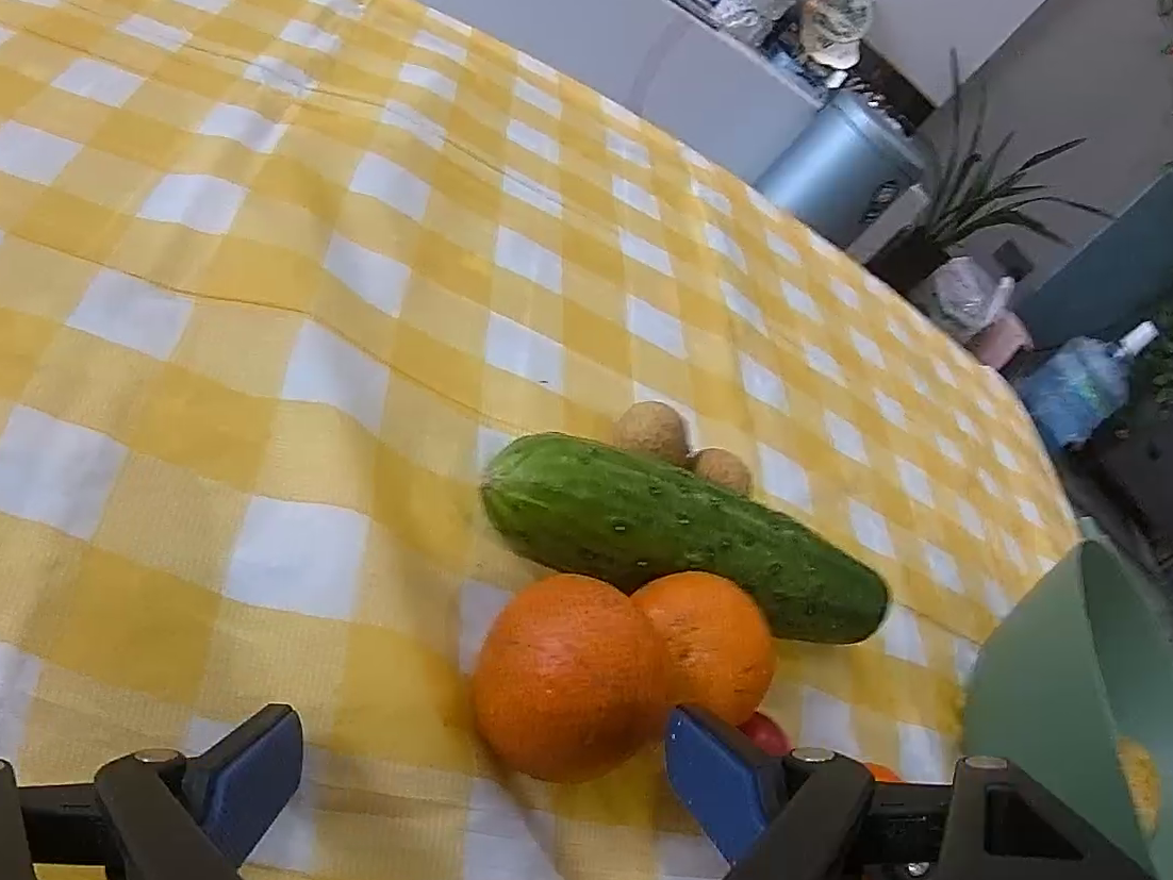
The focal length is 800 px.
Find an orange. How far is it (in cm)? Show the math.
Location: (572, 671)
Edge pixels: (483, 740), (647, 622)
Size in pixels = √((647 − 483)² + (740 − 622)²) = 202 px
Physical size ≈ 4.3 cm
Depth = focal length × physical size ÷ size in pixels = 800 × 4.3 ÷ 202 = 17.0 cm
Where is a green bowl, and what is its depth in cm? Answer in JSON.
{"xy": [1079, 671], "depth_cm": 21.7}
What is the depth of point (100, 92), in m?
0.23
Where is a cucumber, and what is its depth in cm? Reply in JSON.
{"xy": [589, 508], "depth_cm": 19.2}
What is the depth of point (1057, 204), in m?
1.73
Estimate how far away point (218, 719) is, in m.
0.15
